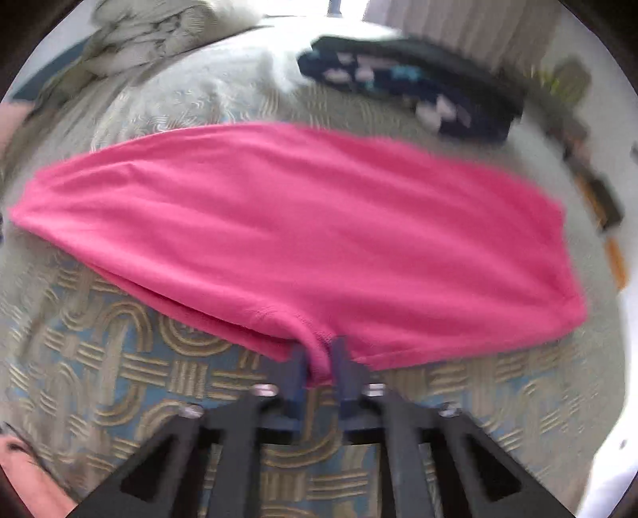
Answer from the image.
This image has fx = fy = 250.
Point to a dark blue patterned garment.
Answer: <402, 91>
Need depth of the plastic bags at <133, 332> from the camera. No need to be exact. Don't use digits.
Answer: not in this picture
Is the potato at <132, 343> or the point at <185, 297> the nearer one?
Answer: not in the image
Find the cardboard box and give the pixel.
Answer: no cardboard box visible
